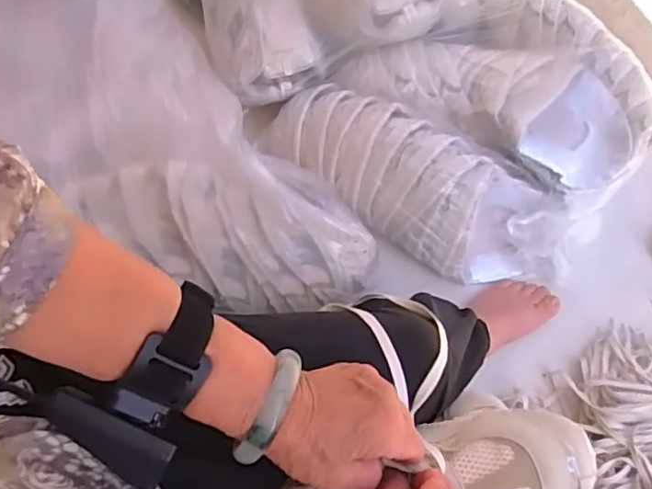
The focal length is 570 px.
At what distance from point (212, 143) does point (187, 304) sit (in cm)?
40.7

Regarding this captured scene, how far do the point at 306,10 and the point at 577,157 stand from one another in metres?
0.42

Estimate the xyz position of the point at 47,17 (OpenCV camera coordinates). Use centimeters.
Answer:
(-41.1, -33.4, 85.7)

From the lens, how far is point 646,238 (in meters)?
0.90

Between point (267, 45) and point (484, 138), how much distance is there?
0.32m

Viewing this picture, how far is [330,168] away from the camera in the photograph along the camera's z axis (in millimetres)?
797

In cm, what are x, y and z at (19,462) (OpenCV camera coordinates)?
(-14.9, 10.6, 28.0)

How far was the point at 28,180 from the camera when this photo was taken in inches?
9.90

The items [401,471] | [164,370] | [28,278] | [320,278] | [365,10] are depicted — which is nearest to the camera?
[28,278]

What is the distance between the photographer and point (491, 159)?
75.3 cm

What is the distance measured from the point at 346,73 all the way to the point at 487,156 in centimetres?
24.2

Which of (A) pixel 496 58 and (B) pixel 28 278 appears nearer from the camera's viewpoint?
(B) pixel 28 278

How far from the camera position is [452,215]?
2.475 feet

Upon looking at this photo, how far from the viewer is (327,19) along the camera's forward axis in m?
0.78

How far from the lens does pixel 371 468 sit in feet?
1.11

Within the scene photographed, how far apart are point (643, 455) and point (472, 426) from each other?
0.46m

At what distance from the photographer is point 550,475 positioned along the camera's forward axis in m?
0.37

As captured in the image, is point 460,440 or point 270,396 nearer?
point 270,396

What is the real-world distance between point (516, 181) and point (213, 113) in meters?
0.41

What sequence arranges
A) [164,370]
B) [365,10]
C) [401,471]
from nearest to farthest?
[164,370], [401,471], [365,10]

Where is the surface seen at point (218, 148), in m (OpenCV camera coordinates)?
(-0.126, -0.112, 0.673)

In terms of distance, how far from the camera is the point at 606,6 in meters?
1.06
